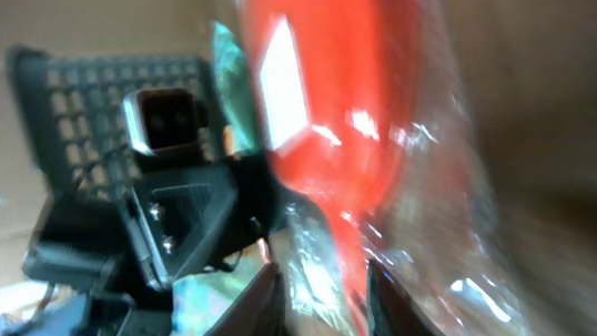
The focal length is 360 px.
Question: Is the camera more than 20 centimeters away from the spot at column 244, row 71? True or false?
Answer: true

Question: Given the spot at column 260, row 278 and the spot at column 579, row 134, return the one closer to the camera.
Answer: spot at column 579, row 134

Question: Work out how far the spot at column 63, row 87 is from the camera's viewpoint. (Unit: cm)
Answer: 52.2

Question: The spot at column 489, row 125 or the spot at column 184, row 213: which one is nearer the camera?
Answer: spot at column 489, row 125

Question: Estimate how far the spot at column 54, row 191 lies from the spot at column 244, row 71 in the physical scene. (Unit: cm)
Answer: 36.4

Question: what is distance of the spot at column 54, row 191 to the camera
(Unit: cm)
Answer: 53.4

